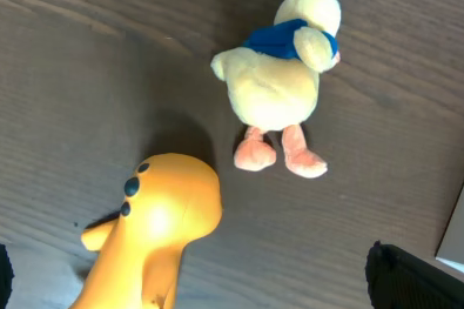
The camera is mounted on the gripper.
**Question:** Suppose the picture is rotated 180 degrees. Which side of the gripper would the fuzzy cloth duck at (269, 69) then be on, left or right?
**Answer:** left

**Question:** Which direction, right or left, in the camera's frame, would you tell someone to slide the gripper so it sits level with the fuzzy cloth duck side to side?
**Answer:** right

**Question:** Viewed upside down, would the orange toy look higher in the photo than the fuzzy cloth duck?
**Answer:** yes

